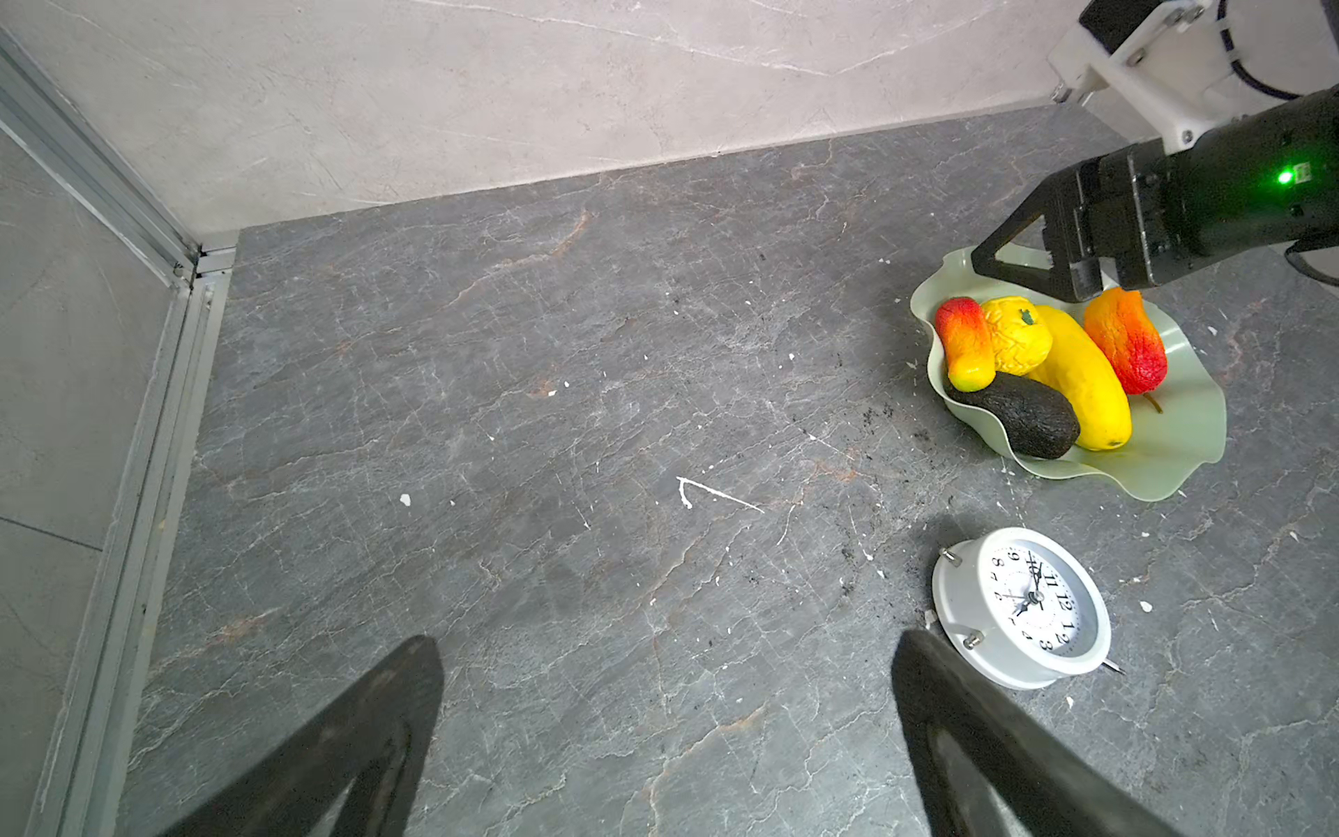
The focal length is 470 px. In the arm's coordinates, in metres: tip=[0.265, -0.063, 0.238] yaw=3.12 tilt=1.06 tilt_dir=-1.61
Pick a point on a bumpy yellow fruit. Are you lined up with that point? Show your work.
Bumpy yellow fruit: pixel (1020, 335)
Spot straight below the gripper: (656, 722)
Gap right in the image ≈ 0.294 m
Gap up in the image ≈ 0.241 m
Image right, in the arm's axes = (cos(yaw), sin(yaw)) = (cos(3.12), sin(3.12)) = (-1.000, 0.022)
Image up, in the arm's axes = (-sin(yaw), cos(yaw)) = (-0.022, -1.000)
Move = gap right * image right + gap up * image up = 0.294 * (-1.000, 0.022) + 0.241 * (-0.022, -1.000) = (-0.299, -0.235) m
Goal = tip + move = (0.265, -0.063) + (-0.299, -0.235) = (-0.034, -0.298) m
Distance to move = sqrt((-0.299)^2 + (-0.235)^2) = 0.380 m
Lined up (within 0.02 m)? 0.380 >= 0.02, so no
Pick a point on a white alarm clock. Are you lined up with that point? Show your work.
White alarm clock: pixel (1020, 608)
Spot straight below the gripper: (656, 722)
Gap right in the image ≈ 0.223 m
Gap up in the image ≈ 0.051 m
Image right, in the arm's axes = (cos(yaw), sin(yaw)) = (cos(3.12), sin(3.12)) = (-1.000, 0.022)
Image up, in the arm's axes = (-sin(yaw), cos(yaw)) = (-0.022, -1.000)
Move = gap right * image right + gap up * image up = 0.223 * (-1.000, 0.022) + 0.051 * (-0.022, -1.000) = (-0.224, -0.046) m
Goal = tip + move = (0.265, -0.063) + (-0.224, -0.046) = (0.041, -0.109) m
Distance to move = sqrt((-0.224)^2 + (-0.046)^2) = 0.229 m
Lined up (within 0.02 m)? 0.229 >= 0.02, so no
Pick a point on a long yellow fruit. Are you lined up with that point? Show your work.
Long yellow fruit: pixel (1076, 370)
Spot straight below the gripper: (656, 722)
Gap right in the image ≈ 0.335 m
Gap up in the image ≈ 0.216 m
Image right, in the arm's axes = (cos(yaw), sin(yaw)) = (cos(3.12), sin(3.12)) = (-1.000, 0.022)
Image up, in the arm's axes = (-sin(yaw), cos(yaw)) = (-0.022, -1.000)
Move = gap right * image right + gap up * image up = 0.335 * (-1.000, 0.022) + 0.216 * (-0.022, -1.000) = (-0.340, -0.209) m
Goal = tip + move = (0.265, -0.063) + (-0.340, -0.209) = (-0.075, -0.272) m
Distance to move = sqrt((-0.340)^2 + (-0.209)^2) = 0.399 m
Lined up (within 0.02 m)? 0.399 >= 0.02, so no
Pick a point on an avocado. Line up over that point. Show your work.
Avocado: pixel (1034, 411)
Spot straight below the gripper: (656, 722)
Gap right in the image ≈ 0.288 m
Gap up in the image ≈ 0.182 m
Image right, in the arm's axes = (cos(yaw), sin(yaw)) = (cos(3.12), sin(3.12)) = (-1.000, 0.022)
Image up, in the arm's axes = (-sin(yaw), cos(yaw)) = (-0.022, -1.000)
Move = gap right * image right + gap up * image up = 0.288 * (-1.000, 0.022) + 0.182 * (-0.022, -1.000) = (-0.292, -0.176) m
Goal = tip + move = (0.265, -0.063) + (-0.292, -0.176) = (-0.027, -0.239) m
Distance to move = sqrt((-0.292)^2 + (-0.176)^2) = 0.341 m
Lined up already (within 0.02 m)? 0.341 >= 0.02, so no
